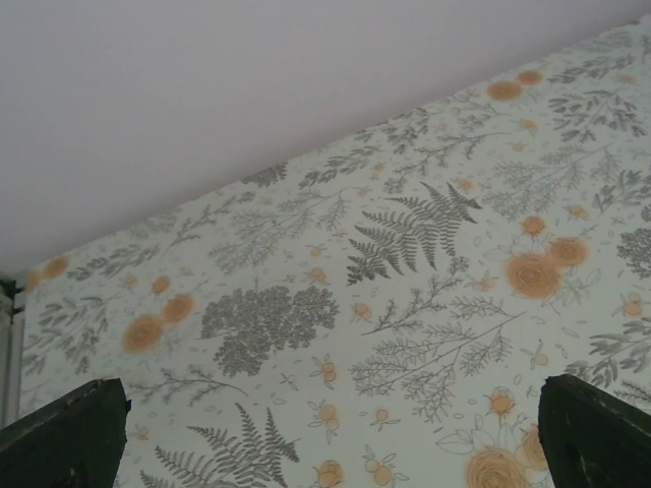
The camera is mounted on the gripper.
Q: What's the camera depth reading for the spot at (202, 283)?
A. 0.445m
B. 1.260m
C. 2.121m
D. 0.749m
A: A
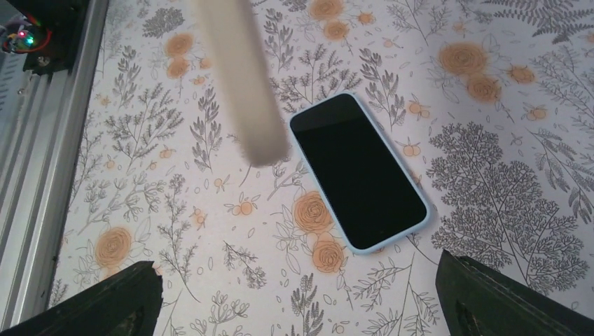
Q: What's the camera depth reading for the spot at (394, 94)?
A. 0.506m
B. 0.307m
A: B
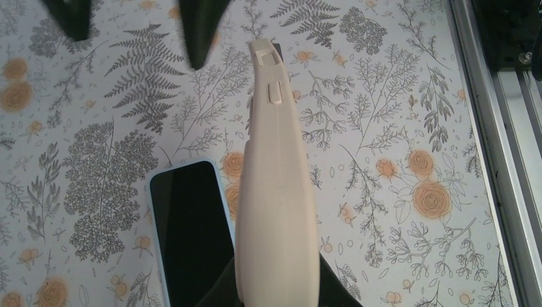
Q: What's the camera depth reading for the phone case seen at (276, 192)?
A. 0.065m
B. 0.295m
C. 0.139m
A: A
